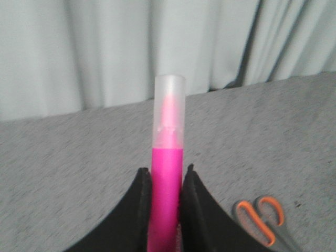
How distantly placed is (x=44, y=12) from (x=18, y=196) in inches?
9.96

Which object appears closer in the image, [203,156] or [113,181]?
[113,181]

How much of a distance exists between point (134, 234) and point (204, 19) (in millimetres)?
446

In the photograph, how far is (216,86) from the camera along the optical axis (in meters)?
0.649

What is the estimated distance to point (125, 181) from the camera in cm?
39.5

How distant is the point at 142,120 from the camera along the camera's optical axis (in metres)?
0.505

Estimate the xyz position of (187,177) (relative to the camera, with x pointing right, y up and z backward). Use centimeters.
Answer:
(0.8, -2.5, -10.4)

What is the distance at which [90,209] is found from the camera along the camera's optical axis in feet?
1.165

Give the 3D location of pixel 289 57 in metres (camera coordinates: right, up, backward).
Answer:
(0.301, 0.145, -0.646)

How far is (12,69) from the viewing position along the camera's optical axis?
1.368 feet

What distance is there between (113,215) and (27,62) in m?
0.403

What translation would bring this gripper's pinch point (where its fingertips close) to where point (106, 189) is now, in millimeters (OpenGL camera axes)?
(-90, -76, -264)

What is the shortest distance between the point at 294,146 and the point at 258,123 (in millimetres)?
81

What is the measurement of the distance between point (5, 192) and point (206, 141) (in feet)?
1.066

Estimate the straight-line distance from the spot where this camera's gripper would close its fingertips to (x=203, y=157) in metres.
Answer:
0.342

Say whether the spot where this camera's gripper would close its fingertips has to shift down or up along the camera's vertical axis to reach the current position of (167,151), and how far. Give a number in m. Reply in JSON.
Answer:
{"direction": "up", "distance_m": 0.018}

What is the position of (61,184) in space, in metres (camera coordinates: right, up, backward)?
(-0.154, -0.101, -0.377)

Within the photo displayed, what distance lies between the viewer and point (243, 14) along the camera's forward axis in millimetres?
535

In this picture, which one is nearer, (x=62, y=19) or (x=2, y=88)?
(x=62, y=19)

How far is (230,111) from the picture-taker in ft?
1.840

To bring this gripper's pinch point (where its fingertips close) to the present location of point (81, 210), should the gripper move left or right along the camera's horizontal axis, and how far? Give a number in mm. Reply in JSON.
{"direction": "left", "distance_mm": 117}

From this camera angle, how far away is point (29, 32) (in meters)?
0.366

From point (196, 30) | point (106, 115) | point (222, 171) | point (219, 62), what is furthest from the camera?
point (219, 62)

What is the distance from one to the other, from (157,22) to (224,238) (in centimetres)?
45.1

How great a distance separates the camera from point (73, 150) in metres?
0.427

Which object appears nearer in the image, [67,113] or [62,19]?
[62,19]

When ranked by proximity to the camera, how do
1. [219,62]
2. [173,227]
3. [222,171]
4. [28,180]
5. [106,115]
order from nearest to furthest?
[173,227], [28,180], [222,171], [106,115], [219,62]
